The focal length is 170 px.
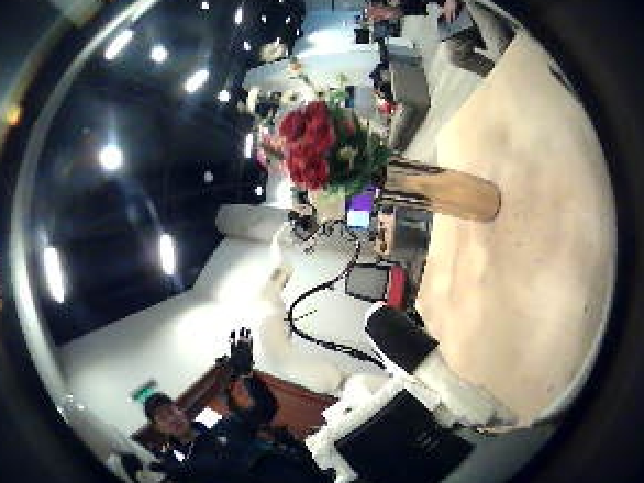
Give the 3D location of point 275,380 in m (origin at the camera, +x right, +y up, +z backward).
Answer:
(-0.450, -1.403, -1.310)

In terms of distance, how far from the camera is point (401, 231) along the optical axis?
2276 millimetres

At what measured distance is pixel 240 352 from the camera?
0.356 m

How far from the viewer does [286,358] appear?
1.222ft

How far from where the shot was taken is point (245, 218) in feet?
8.239

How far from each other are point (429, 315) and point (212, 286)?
8.033 ft

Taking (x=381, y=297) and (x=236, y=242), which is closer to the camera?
(x=381, y=297)

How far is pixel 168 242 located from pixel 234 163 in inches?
81.54

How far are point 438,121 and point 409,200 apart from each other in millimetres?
2240

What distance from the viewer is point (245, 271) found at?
7.309 ft

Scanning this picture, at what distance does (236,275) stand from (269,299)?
1.986 meters

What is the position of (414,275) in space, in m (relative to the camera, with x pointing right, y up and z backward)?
(1.320, -0.480, -2.175)

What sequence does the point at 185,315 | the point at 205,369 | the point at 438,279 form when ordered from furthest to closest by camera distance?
the point at 185,315 > the point at 205,369 > the point at 438,279

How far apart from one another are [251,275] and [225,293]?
0.435 m

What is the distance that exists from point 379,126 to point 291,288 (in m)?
4.002

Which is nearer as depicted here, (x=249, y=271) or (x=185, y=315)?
(x=185, y=315)

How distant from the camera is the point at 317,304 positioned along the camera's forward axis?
199.3 centimetres

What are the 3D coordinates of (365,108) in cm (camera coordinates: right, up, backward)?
(99.9, 294.1, -301.0)

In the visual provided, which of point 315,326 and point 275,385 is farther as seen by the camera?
point 315,326

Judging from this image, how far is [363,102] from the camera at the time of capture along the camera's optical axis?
284.0cm

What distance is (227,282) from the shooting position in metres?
2.068

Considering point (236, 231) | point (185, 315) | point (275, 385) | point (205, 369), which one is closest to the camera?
point (205, 369)

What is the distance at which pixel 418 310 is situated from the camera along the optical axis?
0.606m
